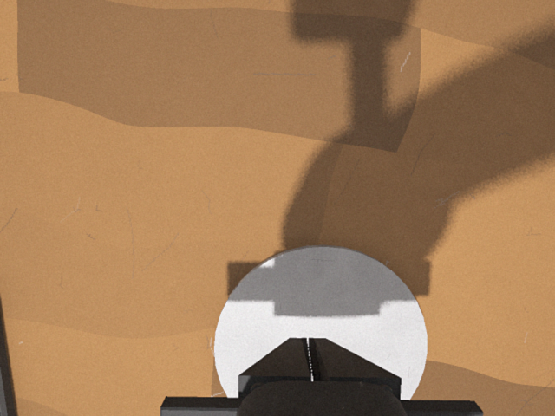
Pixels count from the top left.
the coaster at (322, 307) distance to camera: 0.180 m
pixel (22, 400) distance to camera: 0.190 m
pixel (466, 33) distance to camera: 0.167 m
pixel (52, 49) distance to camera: 0.166 m
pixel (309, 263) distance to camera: 0.177 m
